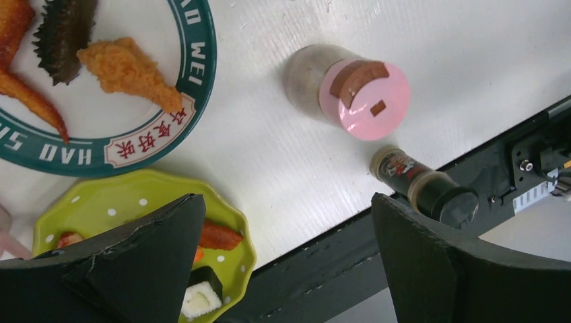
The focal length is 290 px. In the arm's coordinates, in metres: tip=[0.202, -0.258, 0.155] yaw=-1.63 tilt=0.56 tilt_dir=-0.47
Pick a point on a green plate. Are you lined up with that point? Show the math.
Green plate: at (106, 202)
Going straight down, the gripper lands at: (252, 133)
Gap right in the image ≈ -0.133 m
Gap up in the image ≈ -0.052 m
Image right, in the arm's axes = (cos(yaw), sin(yaw)) = (cos(-1.63), sin(-1.63)) = (-0.059, -0.998)
Image up, in the arm's axes = (-sin(yaw), cos(yaw)) = (0.998, -0.059)
Move = gap right · image right + gap up · image up = -0.133 · (-0.059, -0.998) + (-0.052) · (0.998, -0.059) = (-0.044, 0.136) m
Target = tip + move = (0.202, -0.258) + (-0.044, 0.136) = (0.158, -0.122) m
Distance to move = √((-0.044)² + 0.136²) = 0.143 m
Lined up (within 0.02 m)? 0.143 ≥ 0.02, so no
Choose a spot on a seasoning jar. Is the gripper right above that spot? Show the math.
Seasoning jar: at (347, 89)
Going straight down, the gripper lands at: (252, 133)
Gap right in the image ≈ 0.043 m
Gap up in the image ≈ 0.052 m
Image right, in the arm's axes = (cos(yaw), sin(yaw)) = (cos(-1.63), sin(-1.63)) = (-0.059, -0.998)
Image up, in the arm's axes = (-sin(yaw), cos(yaw)) = (0.998, -0.059)
Move = gap right · image right + gap up · image up = 0.043 · (-0.059, -0.998) + 0.052 · (0.998, -0.059) = (0.049, -0.046) m
Target = tip + move = (0.202, -0.258) + (0.049, -0.046) = (0.251, -0.304) m
Distance to move = √(0.049² + (-0.046)²) = 0.067 m
Lined up (within 0.02 m)? 0.067 ≥ 0.02, so no
